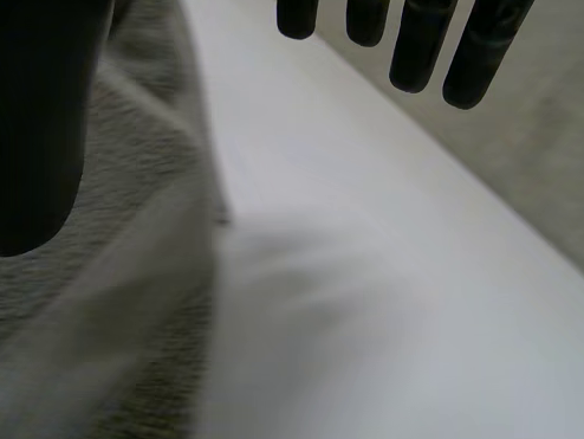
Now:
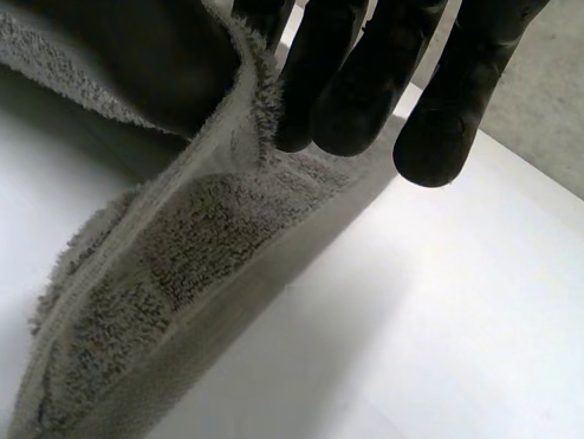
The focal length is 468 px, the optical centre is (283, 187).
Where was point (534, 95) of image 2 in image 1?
out of view
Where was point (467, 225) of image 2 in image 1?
out of view
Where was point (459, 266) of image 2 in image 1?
out of view
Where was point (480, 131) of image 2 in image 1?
out of view
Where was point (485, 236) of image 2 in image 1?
out of view
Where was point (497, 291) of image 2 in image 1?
out of view
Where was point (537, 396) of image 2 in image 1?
out of view
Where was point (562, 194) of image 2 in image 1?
out of view
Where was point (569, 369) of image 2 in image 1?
out of view
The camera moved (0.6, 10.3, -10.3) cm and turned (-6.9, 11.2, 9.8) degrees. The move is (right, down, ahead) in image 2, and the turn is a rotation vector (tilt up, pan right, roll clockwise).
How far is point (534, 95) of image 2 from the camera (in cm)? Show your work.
Same point in image 1: out of view, so can't triangulate
Estimated depth ≈ 58.8 cm
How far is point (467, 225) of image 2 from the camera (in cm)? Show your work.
Same point in image 1: out of view, so can't triangulate
Estimated depth ≈ 33.2 cm
